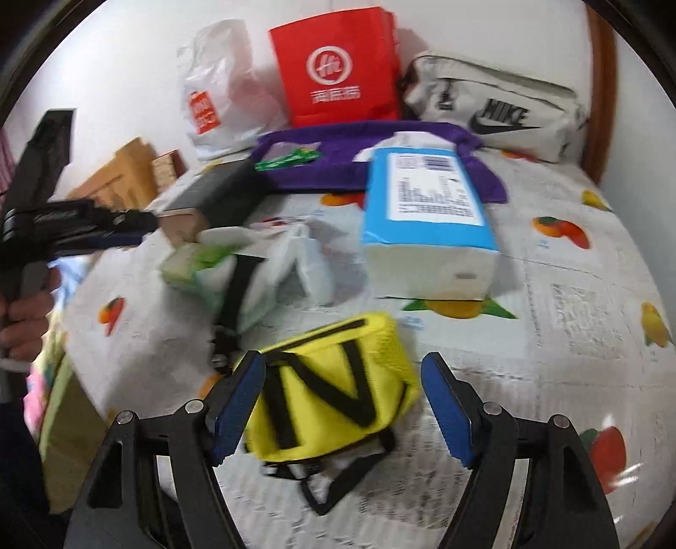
The yellow pouch at (333, 397) is at a depth of 12.8 cm.
Depth comparison of the blue tissue box at (426, 207) and the point at (124, 281): the farther is the point at (124, 281).
The estimated depth of the point at (344, 388) from the camera is 13.2 cm.
